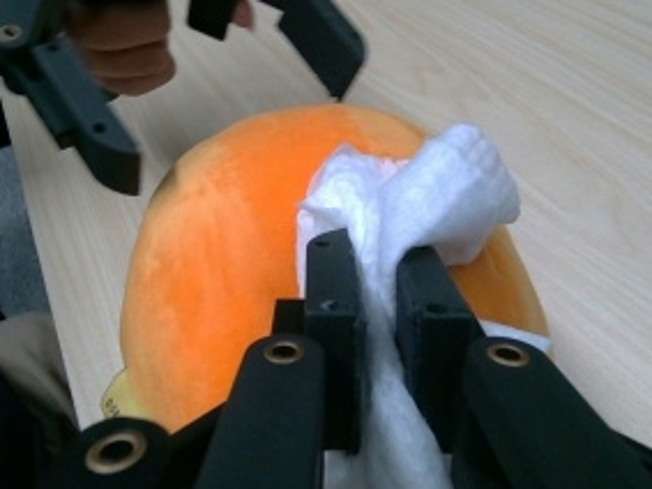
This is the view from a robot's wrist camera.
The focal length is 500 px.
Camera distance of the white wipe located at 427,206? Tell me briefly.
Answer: It's 0.097 meters away.
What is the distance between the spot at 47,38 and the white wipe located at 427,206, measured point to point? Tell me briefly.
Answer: Approximately 0.121 meters.
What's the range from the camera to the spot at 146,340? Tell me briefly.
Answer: That's 0.114 meters.
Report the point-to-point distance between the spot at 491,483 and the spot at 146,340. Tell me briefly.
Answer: About 0.080 meters, straight-line.
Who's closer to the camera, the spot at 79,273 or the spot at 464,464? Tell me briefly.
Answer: Should be the spot at 464,464.
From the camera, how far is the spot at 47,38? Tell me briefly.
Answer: The depth is 0.141 meters.
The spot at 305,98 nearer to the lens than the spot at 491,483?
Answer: no
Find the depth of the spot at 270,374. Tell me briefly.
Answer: 0.064 meters or so.
